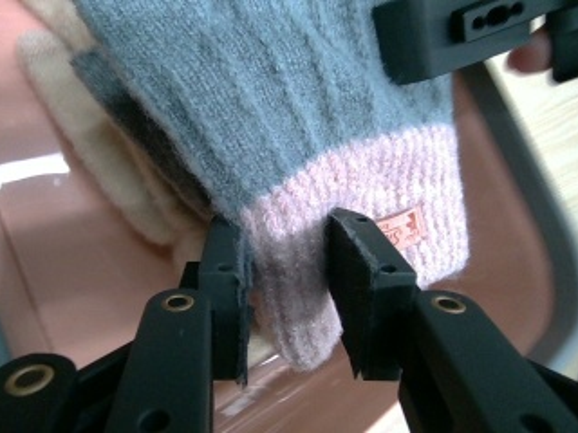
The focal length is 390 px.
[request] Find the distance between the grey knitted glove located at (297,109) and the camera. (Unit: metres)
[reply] 0.090
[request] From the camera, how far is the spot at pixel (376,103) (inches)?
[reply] 3.9
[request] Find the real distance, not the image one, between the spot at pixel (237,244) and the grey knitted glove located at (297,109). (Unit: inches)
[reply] 1.3
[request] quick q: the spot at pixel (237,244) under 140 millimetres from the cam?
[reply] yes
